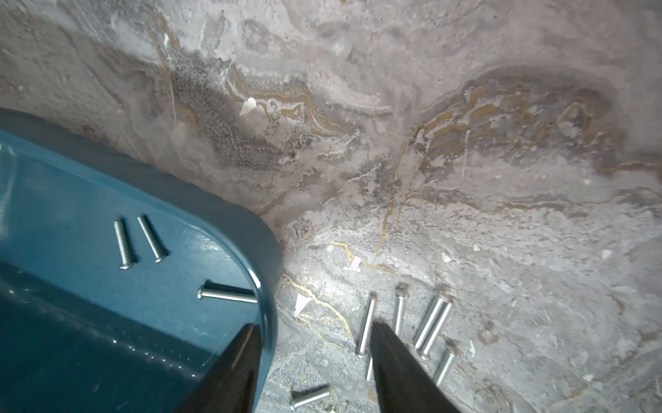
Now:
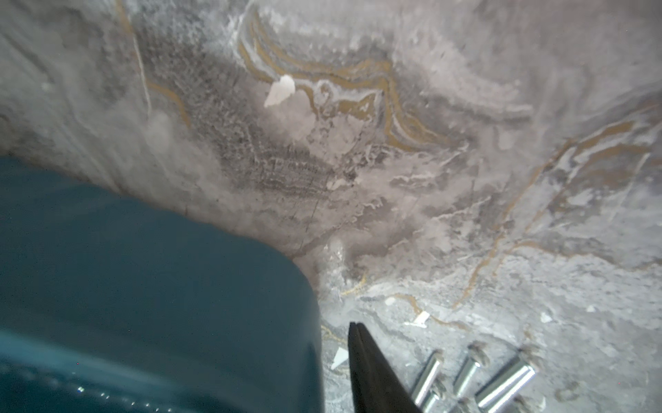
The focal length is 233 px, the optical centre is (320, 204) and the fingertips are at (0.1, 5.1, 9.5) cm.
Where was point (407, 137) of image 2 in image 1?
[323, 128]
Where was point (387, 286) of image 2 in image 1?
[326, 235]
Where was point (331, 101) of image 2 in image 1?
[277, 110]
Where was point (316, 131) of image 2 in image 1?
[269, 128]
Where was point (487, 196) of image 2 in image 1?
[379, 163]
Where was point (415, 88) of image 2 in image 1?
[322, 100]
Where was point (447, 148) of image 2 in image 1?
[347, 133]
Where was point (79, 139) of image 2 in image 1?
[132, 140]
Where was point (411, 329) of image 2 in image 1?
[350, 273]
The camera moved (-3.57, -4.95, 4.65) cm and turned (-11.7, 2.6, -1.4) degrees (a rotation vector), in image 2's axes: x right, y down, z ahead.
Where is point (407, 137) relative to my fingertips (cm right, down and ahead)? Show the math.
Match in image 1: (323, 128)
Lens distortion: small
With the camera's turn undone = (323, 128) rotated by (11.7, -2.6, 1.4) degrees = (315, 71)
Parallax in x = 315 − 407 = -92 px
Pixels from centre = 315 − 320 = -5 px
Depth = (focal length × move right − pixels from centre × move ahead) / parallax = (233 × (-3.57) − (-5) × 4.65) / (-92) = (-831.81 − (-23.25)) / (-92) = -808.56 / (-92) = 8.8 cm
Right of the camera = (x − centre x) × depth / focal length = (407 − 320) × 8.8 / 233 = 3.3 cm
Down from the camera = (y − centre y) × depth / focal length = (137 − 204) × 8.8 / 233 = -2.5 cm
Offset = (right, down, depth) − fingertips = (3.3, -2.5, 8.8) − (0.1, 5.1, 9.5) = (3.2, -7.6, -0.7) cm
Between the fingers? no
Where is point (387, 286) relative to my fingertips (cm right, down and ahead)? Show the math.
Match in image 1: (326, 235)
Lens distortion: small
With the camera's turn undone = (326, 235) rotated by (11.7, -2.6, 1.4) degrees = (315, 187)
Parallax in y = 187 − 286 = -99 px
Pixels from centre = 187 − 204 = -17 px
Depth = (focal length × move down − pixels from centre × move ahead) / parallax = (233 × (-4.95) − (-17) × 4.65) / (-99) = (-1153.35 − (-79.05)) / (-99) = -1074.3 / (-99) = 10.9 cm
Right of the camera ≈ 3.1 cm
Down from the camera ≈ 3.5 cm
Offset = (right, down, depth) − fingertips = (3.1, 3.5, 10.9) − (0.1, 5.1, 9.5) = (3.0, -1.6, 1.4) cm
Between the fingers? no
